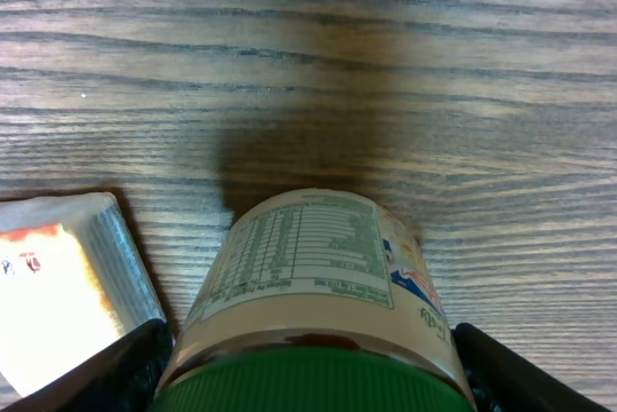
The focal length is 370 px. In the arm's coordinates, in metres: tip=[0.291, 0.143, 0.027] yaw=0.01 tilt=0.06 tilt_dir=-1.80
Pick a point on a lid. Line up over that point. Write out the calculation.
Lid: at (302, 379)
Where the gripper would land: (314, 258)
Error right in the image ~ -0.001 m
Error up in the image ~ 0.025 m, ignoring height (the point only appears below the landing spot because of the viewpoint)
Image right, in the arm's axes = (cos(yaw), sin(yaw)) = (cos(0.01), sin(0.01)) = (1.000, 0.010)
Image up, in the arm's axes = (-sin(yaw), cos(yaw)) = (-0.010, 1.000)
Move = error right * image right + error up * image up = -0.001 * (1.000, 0.010) + 0.025 * (-0.010, 1.000) = (-0.001, 0.025) m
New position = tip + move = (0.291, 0.143) + (-0.001, 0.025) = (0.290, 0.168) m
Distance to move = sqrt((-0.001)**2 + 0.025**2) = 0.025 m
Lined up to begin with (within 0.02 m)? 0.025 >= 0.02, so no
